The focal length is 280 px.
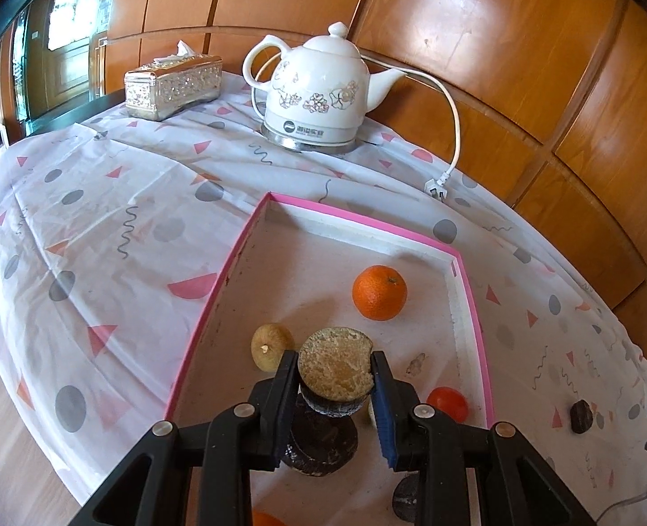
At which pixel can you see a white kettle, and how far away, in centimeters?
(321, 100), 31.6 centimeters

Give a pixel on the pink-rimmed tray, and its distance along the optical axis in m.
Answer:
(464, 283), 0.221 m

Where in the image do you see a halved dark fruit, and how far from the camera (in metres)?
[335,370], 0.097 metres

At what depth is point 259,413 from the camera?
0.071 meters

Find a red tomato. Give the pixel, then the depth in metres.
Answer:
(448, 404), 0.144 metres

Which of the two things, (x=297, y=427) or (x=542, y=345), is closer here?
(x=297, y=427)

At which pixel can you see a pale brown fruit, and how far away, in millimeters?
[270,341], 147 millimeters

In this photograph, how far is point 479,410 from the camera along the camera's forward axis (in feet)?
0.485

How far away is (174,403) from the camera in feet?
0.352

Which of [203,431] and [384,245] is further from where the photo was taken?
[384,245]

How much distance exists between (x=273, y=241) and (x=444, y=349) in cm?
16.8

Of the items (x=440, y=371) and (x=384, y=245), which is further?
(x=384, y=245)

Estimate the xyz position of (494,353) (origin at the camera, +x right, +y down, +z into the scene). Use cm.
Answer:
(16.4, 8.3, 21.5)

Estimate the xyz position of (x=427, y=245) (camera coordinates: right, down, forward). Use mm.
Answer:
(97, -17, 246)

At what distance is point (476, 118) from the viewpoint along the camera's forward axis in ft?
1.183

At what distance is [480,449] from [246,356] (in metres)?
0.140

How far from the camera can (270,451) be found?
58 millimetres

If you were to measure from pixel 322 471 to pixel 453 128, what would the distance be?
1.616 feet

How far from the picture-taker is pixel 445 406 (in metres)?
0.144

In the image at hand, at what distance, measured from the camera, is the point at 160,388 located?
0.132 metres

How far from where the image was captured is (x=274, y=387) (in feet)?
0.270

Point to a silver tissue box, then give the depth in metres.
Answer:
(174, 86), 0.356 metres

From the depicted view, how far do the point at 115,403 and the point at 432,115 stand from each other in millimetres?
539
